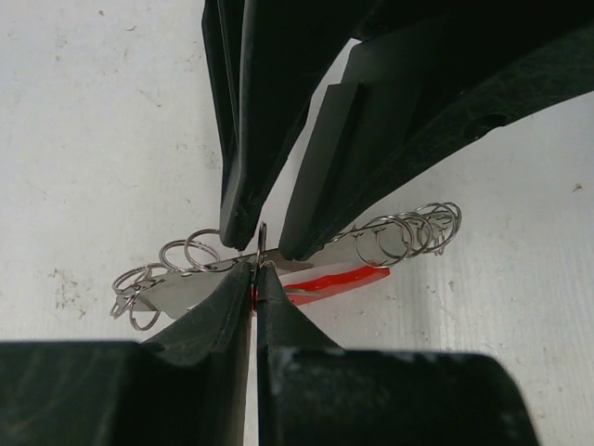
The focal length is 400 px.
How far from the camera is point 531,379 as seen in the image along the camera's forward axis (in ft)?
0.728

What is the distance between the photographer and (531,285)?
23.1 centimetres

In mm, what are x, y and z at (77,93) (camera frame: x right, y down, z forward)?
(-156, -92, 275)

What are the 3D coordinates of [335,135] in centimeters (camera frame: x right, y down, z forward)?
(1.2, -2.7, 12.5)

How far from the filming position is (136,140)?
0.265 meters

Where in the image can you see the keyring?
(261, 242)

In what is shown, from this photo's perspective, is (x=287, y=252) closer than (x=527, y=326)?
Yes

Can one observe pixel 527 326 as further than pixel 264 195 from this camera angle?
Yes

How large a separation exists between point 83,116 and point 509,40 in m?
0.275

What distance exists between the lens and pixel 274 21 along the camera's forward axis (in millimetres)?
69

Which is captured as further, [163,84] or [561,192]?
[163,84]

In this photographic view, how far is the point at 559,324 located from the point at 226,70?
8.63 inches

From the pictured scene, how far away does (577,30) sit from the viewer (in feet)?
0.215

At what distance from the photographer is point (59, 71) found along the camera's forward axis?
280mm

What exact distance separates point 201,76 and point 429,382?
0.273m

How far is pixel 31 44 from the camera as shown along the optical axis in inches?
11.26

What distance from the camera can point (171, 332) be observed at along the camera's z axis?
83 millimetres

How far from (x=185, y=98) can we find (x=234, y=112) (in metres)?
0.163
